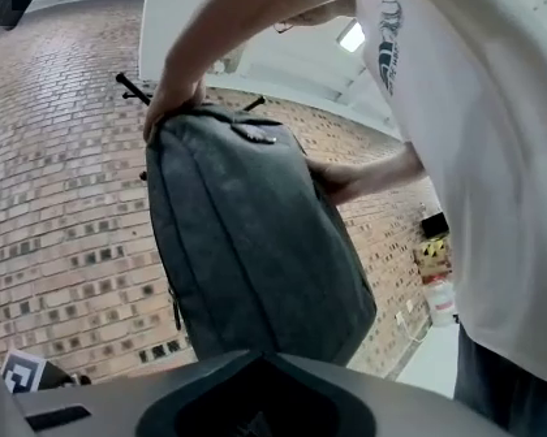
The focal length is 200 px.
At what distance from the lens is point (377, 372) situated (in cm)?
93.6

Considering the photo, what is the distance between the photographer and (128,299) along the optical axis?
21.94 inches

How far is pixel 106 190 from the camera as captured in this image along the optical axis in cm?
67.4

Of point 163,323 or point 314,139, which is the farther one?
point 314,139

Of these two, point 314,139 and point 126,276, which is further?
point 314,139

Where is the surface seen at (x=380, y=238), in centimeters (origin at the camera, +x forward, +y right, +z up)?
(145.3, 85.0, -13.8)

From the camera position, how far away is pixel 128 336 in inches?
19.77

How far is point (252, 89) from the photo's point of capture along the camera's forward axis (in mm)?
1434

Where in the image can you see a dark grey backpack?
(244,249)

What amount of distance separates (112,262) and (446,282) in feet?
7.602

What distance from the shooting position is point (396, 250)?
1.521 metres

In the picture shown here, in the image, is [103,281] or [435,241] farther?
[435,241]

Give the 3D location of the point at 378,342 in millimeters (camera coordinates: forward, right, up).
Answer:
(1035, 698, -783)

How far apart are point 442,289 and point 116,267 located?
2306mm

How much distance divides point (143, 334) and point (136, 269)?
0.781ft

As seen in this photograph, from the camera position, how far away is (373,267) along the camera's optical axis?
4.167 ft

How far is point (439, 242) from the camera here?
1474 mm

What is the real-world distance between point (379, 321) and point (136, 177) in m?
1.607
